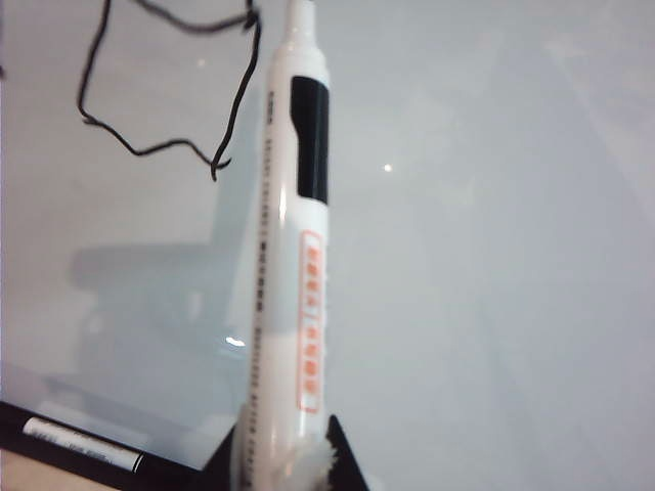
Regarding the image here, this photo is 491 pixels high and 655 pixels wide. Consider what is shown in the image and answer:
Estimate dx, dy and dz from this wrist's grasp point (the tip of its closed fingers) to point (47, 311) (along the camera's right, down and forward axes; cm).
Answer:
(-22.8, 1.9, 29.1)

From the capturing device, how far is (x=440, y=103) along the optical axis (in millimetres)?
448

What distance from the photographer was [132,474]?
0.43 meters

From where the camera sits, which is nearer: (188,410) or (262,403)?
(262,403)

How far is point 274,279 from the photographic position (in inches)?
3.71

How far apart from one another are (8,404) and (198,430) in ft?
0.61

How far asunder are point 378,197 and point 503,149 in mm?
130

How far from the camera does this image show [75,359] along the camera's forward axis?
38.1 cm

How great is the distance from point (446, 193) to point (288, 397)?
1.211ft

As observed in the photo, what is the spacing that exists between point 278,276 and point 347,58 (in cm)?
39.6

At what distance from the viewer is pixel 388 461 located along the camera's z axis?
36.9 cm

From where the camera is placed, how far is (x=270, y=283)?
0.309 feet

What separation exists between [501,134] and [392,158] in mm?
109

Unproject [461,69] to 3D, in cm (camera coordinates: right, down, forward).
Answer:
(12.5, -17.1, 45.7)

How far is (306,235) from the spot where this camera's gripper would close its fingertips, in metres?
0.04

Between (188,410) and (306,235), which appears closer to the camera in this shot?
(306,235)

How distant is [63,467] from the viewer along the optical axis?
1.382 ft

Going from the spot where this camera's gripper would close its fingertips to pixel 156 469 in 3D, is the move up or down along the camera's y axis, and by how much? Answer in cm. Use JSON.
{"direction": "down", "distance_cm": 17.0}

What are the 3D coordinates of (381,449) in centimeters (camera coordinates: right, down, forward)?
(3.8, 16.3, 36.9)

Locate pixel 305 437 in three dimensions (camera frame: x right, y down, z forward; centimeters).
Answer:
(-0.5, 3.6, 8.6)

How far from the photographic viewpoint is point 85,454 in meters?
0.43

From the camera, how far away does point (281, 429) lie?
85 millimetres

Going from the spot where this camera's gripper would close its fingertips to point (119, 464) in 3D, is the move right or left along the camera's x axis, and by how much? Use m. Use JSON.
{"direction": "left", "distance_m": 0.187}

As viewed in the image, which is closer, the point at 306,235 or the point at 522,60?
the point at 306,235

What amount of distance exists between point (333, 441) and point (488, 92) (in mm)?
437
